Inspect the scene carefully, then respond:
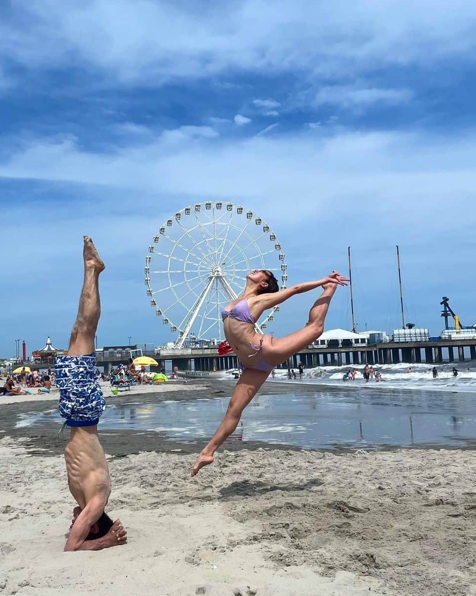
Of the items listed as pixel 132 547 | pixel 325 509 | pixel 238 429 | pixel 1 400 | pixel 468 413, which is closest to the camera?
pixel 132 547

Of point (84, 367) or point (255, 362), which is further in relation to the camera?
point (255, 362)

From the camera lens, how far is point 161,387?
109ft

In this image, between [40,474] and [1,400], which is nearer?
[40,474]

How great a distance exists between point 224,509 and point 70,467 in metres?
1.64

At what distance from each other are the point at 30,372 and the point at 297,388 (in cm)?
2784

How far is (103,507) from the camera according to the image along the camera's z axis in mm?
4336

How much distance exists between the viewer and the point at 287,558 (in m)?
4.00

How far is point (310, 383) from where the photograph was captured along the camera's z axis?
37.8 meters

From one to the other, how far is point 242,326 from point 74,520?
225cm

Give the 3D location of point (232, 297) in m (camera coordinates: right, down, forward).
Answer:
(-0.50, -0.04, 53.82)

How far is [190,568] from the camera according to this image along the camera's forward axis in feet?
12.5

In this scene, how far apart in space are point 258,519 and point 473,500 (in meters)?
1.89

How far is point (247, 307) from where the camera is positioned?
576cm

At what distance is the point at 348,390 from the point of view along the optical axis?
29129mm

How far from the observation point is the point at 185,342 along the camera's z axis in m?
72.8

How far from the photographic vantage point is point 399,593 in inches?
132

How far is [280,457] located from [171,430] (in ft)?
16.2

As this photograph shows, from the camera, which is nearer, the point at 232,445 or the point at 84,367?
the point at 84,367

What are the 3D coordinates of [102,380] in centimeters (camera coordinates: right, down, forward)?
(-1048, 635, 4673)

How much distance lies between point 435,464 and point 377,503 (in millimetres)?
2287

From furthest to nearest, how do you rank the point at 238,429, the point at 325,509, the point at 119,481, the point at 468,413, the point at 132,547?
the point at 468,413
the point at 238,429
the point at 119,481
the point at 325,509
the point at 132,547

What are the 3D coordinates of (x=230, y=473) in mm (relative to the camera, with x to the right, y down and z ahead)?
(-85, 2095, 7197)
